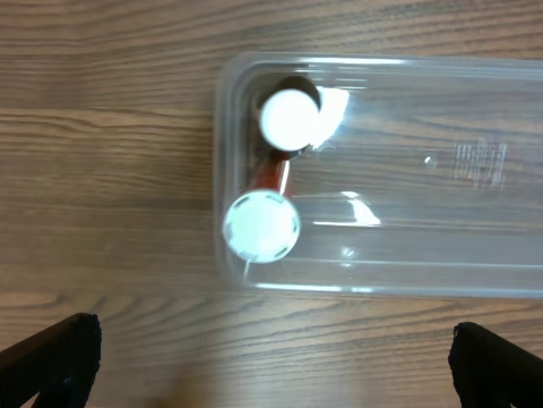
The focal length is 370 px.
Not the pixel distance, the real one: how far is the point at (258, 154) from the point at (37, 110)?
Estimated: 17.7 centimetres.

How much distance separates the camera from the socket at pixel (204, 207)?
I can't answer that: there isn't a socket in the photo.

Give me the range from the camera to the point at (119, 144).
Around 29.4 centimetres.

